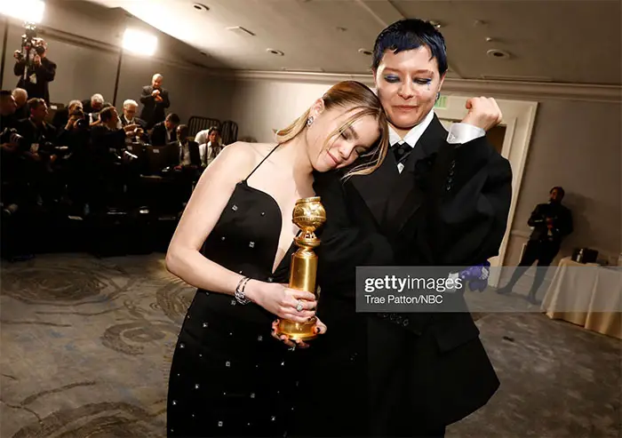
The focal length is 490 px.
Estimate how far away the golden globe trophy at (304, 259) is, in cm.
135.5
